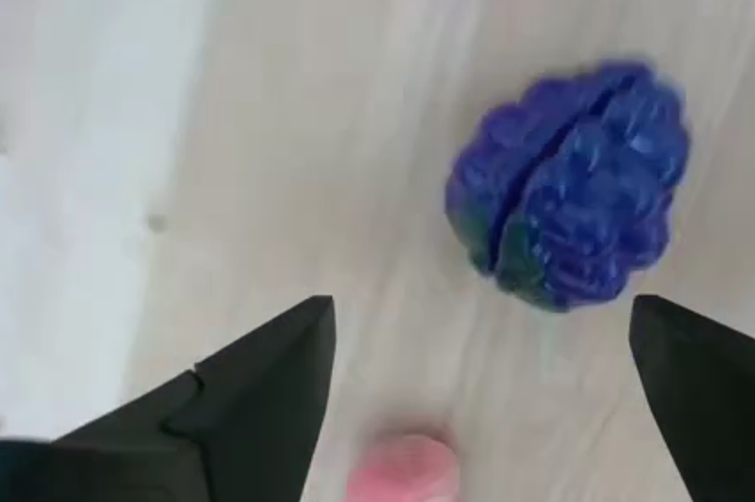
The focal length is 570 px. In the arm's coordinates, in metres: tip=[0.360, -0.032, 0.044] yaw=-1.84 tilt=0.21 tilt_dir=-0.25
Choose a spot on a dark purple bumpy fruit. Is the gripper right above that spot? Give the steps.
Dark purple bumpy fruit: pixel (573, 186)
Going straight down, the gripper lands at: (474, 269)
Gap right in the picture ≈ 0.018 m
Gap up in the picture ≈ 0.026 m
Picture right, in the arm's axes = (cos(yaw), sin(yaw)) = (cos(-1.84), sin(-1.84)) = (-0.266, -0.964)
Picture up, in the arm's axes = (-sin(yaw), cos(yaw)) = (0.964, -0.266)
Move = gap right × picture right + gap up × picture up = 0.018 × (-0.266, -0.964) + 0.026 × (0.964, -0.266) = (0.020, -0.024) m
Goal = tip + move = (0.360, -0.032) + (0.020, -0.024) = (0.380, -0.056) m
Length of the move = √(0.020² + (-0.024)²) = 0.031 m
Lined up (within 0.02 m)? 0.031 ≥ 0.02, so no
